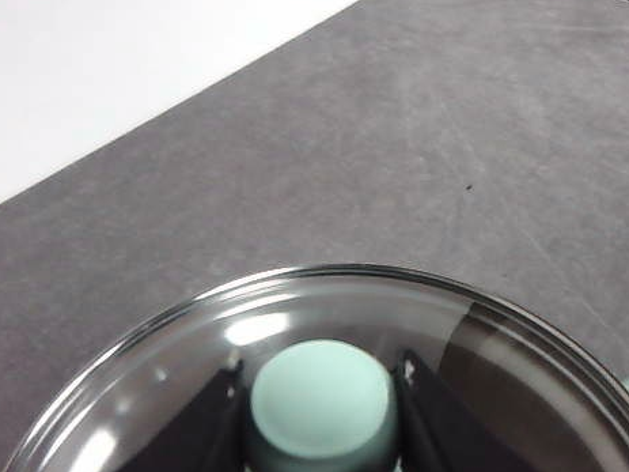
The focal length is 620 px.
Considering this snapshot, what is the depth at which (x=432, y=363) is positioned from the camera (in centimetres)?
19.3

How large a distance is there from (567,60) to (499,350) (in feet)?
1.544

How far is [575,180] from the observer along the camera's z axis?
44.5 cm

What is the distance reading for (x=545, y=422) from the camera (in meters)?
0.176

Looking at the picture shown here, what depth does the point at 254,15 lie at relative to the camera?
0.616 metres

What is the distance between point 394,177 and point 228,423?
382 millimetres

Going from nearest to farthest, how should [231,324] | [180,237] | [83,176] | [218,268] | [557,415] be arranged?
1. [557,415]
2. [231,324]
3. [218,268]
4. [180,237]
5. [83,176]

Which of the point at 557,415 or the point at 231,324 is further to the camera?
the point at 231,324

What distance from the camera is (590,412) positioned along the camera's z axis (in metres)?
0.168

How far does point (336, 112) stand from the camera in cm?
54.6

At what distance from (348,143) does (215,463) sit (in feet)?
1.415

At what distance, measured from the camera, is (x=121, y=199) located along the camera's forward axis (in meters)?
0.479

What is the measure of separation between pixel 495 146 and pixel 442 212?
9.2 cm

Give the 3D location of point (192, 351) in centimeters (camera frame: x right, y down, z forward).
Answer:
(-3.7, 3.5, 18.9)

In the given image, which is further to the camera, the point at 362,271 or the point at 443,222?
the point at 443,222

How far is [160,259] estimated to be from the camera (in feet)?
1.392

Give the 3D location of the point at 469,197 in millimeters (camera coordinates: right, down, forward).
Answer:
(111, -27, 441)

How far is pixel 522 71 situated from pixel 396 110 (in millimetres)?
130

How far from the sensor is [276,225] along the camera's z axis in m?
0.439

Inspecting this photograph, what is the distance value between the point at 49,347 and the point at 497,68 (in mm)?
447

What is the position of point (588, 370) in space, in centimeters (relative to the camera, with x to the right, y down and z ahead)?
(7.6, 3.7, 17.1)

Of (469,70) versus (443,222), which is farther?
(469,70)

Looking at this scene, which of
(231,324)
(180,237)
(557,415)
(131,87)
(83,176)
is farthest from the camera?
(131,87)
